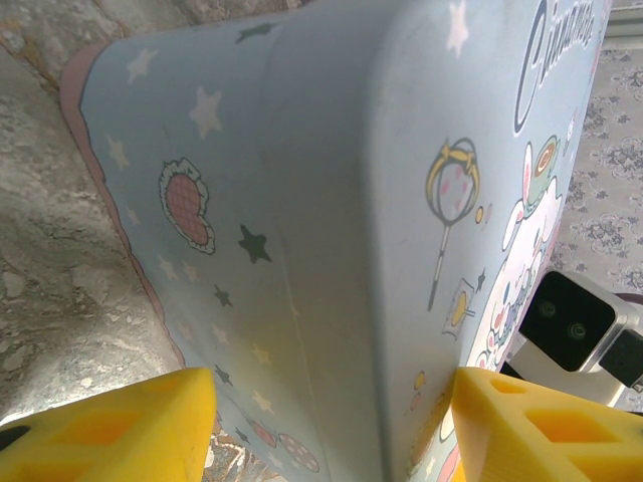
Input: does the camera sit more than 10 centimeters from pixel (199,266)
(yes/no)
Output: no
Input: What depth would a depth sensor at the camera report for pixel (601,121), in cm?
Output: 60.5 centimeters
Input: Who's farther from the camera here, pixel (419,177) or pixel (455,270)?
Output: pixel (455,270)
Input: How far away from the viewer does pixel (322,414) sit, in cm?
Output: 7.5 centimeters
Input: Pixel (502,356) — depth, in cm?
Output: 14.5 centimeters
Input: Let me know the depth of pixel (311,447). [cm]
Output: 8.7 centimeters
